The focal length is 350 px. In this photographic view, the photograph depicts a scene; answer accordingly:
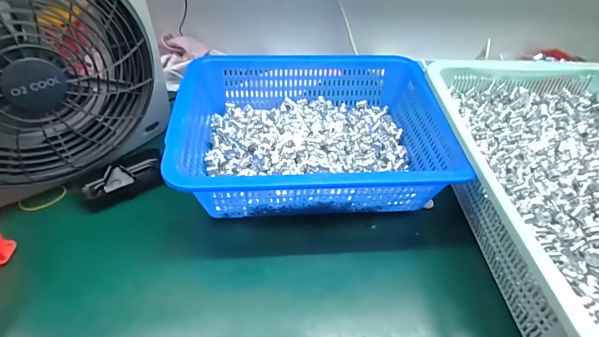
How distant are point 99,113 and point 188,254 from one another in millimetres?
228

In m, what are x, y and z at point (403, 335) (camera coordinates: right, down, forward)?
(0.106, 0.170, 0.353)

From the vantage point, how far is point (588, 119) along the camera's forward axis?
0.526 metres

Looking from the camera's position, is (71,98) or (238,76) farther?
(238,76)

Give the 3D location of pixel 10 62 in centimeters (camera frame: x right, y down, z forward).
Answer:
(-28.5, -10.5, 34.1)

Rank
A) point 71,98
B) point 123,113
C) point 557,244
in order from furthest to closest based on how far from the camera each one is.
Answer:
point 123,113 → point 71,98 → point 557,244

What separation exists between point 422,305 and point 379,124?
0.861 feet

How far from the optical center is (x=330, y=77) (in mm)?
561

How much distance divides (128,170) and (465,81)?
0.510m

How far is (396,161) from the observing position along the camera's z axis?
48.0cm

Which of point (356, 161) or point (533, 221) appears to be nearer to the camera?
point (533, 221)

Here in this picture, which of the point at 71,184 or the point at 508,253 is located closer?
the point at 508,253

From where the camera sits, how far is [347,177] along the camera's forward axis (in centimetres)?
36.0

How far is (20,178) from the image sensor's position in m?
0.418

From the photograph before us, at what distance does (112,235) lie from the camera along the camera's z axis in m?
0.427

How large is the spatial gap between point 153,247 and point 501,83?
0.553 metres

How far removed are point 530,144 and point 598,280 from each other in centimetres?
20.3

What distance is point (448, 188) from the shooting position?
0.502 meters

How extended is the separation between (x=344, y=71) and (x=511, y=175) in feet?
0.923

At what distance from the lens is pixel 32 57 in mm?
354

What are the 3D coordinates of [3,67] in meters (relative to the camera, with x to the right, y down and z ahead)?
(-0.292, -0.099, 0.342)

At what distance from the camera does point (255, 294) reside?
0.378 m

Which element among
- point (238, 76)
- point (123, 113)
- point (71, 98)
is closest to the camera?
point (71, 98)
